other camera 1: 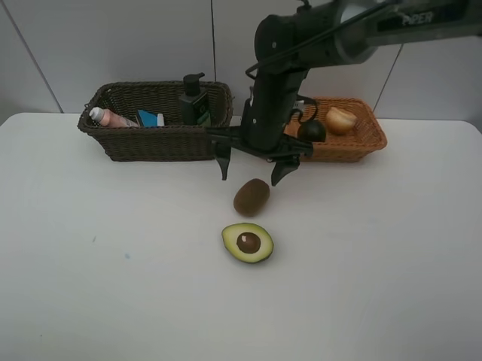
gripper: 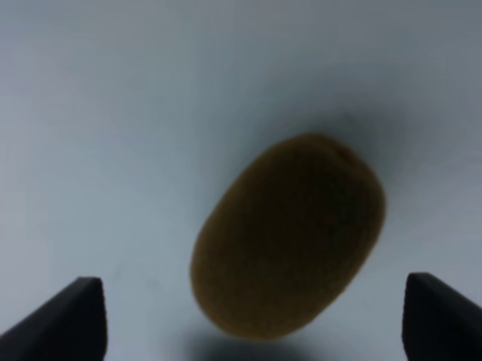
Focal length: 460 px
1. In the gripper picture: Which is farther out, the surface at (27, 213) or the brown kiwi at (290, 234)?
surface at (27, 213)
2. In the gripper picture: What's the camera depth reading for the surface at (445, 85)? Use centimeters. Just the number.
18.1
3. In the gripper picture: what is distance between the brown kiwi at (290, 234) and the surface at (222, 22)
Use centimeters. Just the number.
8.6
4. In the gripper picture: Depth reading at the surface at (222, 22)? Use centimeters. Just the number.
17.9
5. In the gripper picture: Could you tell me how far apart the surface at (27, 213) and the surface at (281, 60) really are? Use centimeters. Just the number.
13.2
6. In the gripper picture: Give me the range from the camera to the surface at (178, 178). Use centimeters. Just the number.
20.0
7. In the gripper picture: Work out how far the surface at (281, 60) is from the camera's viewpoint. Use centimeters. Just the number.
18.3
